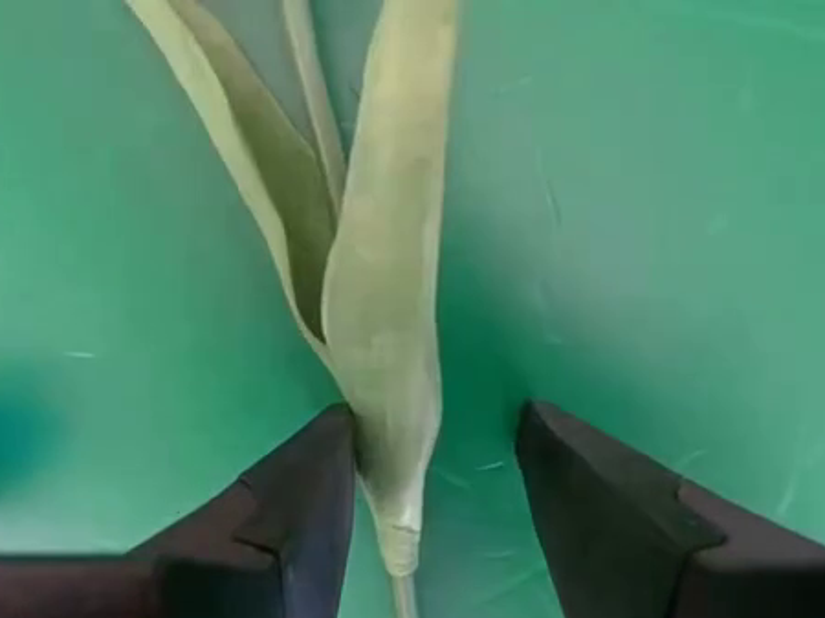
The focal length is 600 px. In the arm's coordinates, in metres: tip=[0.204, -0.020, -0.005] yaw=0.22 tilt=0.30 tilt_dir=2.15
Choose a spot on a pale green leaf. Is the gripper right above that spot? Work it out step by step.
Pale green leaf: pixel (384, 441)
Spot straight below the gripper: (439, 427)
Error right in the picture ~ -0.009 m
Error up in the picture ~ -0.001 m
Picture right, in the arm's axes = (cos(yaw), sin(yaw)) = (cos(0.22), sin(0.22)) = (0.976, 0.218)
Picture up, in the arm's axes = (-sin(yaw), cos(yaw)) = (-0.218, 0.976)
Move = error right * picture right + error up * picture up = -0.009 * (0.976, 0.218) + (-0.001) * (-0.218, 0.976) = (-0.009, -0.003) m
Goal = tip + move = (0.204, -0.020) + (-0.009, -0.003) = (0.195, -0.023) m
Length of the move = sqrt((-0.009)**2 + (-0.003)**2) = 0.009 m
Lined up (within 0.02 m)? 0.009 < 0.02, so yes
